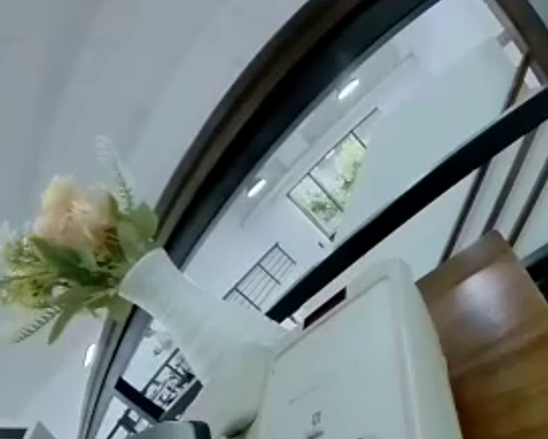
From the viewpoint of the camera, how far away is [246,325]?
1.145 ft

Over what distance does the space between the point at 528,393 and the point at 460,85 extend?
93.39 inches

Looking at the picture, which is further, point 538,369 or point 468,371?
point 468,371

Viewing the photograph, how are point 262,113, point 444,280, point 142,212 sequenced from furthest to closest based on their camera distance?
point 262,113, point 142,212, point 444,280

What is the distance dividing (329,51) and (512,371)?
1.410 ft

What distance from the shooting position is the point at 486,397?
0.14 m

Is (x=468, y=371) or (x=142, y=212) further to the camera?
(x=142, y=212)

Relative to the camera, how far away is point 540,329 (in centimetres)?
14.2

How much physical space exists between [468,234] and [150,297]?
2202 mm

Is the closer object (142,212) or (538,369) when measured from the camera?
(538,369)

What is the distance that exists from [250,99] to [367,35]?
6.97 inches

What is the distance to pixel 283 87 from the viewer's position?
0.44 m

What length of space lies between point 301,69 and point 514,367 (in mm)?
431

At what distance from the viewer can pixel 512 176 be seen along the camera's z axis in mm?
1734

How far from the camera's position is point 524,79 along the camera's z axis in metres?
1.62

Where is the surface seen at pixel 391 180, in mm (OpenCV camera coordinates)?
(855, -329, 2246)

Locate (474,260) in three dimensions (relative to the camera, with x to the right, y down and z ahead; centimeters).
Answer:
(21.8, 3.6, 28.9)

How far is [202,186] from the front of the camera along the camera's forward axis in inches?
21.05

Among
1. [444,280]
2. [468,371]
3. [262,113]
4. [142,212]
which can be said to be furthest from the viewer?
[262,113]

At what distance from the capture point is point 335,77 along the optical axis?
16.73 inches

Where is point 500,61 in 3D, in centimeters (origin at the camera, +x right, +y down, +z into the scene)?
(139.6, -121.7, 172.3)

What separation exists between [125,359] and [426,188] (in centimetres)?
84.5

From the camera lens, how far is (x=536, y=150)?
1.65 m
